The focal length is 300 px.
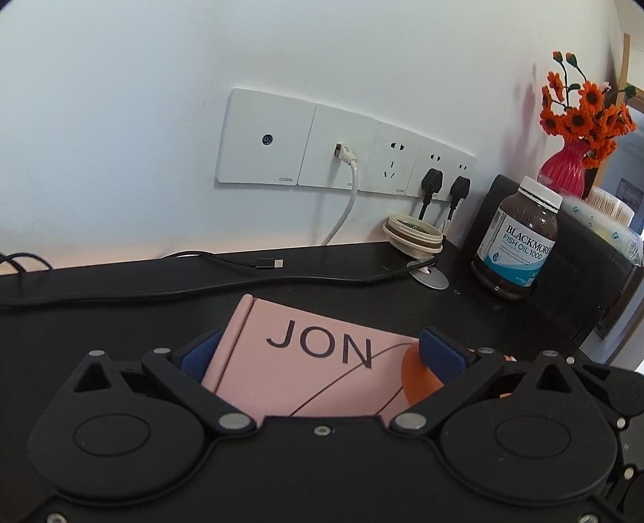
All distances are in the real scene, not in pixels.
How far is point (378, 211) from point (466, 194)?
0.601 feet

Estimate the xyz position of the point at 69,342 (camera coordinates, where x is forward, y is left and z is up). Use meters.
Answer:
(0.146, 0.174, -0.055)

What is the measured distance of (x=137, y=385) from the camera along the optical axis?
77 millimetres

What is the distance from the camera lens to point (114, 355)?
0.156 m

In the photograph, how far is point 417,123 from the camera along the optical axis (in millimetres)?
352

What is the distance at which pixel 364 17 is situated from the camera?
0.236m

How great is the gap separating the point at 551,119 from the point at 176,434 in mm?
732

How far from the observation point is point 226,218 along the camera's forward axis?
29.0cm

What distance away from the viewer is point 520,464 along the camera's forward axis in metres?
0.039

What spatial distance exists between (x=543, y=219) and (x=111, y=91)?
48.8 centimetres

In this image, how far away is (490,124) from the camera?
1.423ft

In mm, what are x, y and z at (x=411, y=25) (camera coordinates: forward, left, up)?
(264, -106, 282)

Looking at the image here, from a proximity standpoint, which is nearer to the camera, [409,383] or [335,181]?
[409,383]

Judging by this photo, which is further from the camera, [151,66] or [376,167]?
[376,167]

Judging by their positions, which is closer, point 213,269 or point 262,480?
point 262,480

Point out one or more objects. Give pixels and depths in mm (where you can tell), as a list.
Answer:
- black cable (201, 289)
- cream screw lid (414, 235): 371 mm
- fish oil bottle (517, 245): 330 mm
- black table (121, 318): 183 mm

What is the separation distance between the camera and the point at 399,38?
26.9 cm

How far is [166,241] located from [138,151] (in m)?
0.095
